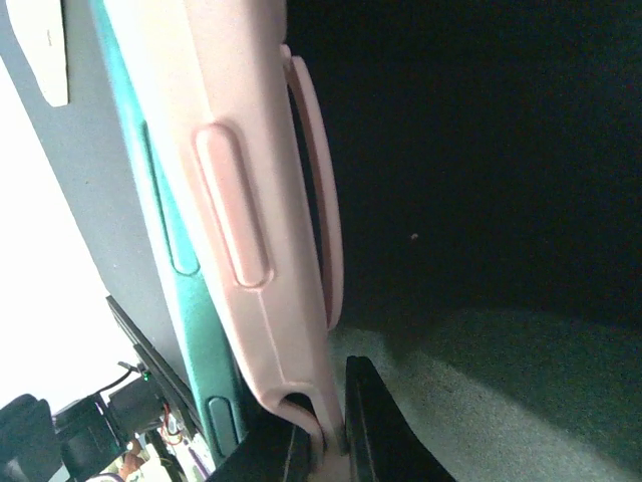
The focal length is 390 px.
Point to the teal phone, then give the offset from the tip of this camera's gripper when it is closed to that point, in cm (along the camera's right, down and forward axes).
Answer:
(170, 221), offset (-2.5, -3.6, -3.7)

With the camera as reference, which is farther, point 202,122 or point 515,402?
point 515,402

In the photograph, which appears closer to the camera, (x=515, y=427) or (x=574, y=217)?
(x=574, y=217)

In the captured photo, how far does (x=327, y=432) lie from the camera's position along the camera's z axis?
2.73 inches

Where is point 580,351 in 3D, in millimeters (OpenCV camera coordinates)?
(44, 18, 65)

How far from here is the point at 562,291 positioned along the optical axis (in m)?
0.063

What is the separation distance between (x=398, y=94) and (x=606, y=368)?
0.058m

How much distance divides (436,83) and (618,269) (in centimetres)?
4.0

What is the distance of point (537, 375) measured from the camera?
0.073 meters

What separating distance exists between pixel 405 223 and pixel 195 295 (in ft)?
0.149

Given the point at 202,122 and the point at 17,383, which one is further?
the point at 17,383

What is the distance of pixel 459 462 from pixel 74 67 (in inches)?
11.85

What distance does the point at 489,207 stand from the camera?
68mm

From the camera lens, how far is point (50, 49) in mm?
253

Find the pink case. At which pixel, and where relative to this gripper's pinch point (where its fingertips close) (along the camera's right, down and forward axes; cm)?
(231, 181), offset (-1.3, -4.0, -4.9)

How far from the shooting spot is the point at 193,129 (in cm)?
4.4

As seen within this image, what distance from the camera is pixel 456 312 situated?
0.272 feet

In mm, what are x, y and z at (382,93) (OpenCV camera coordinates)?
(13, -29, 75)

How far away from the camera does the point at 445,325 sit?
0.087 meters
